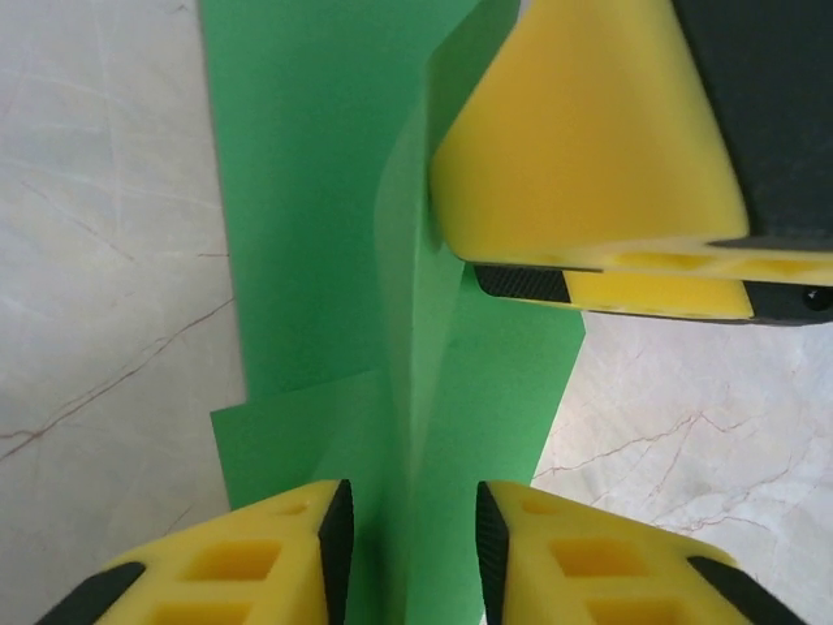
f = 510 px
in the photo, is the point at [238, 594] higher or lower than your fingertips lower
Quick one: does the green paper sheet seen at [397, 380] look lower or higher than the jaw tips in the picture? higher
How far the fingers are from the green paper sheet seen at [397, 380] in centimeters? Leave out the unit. 3.2
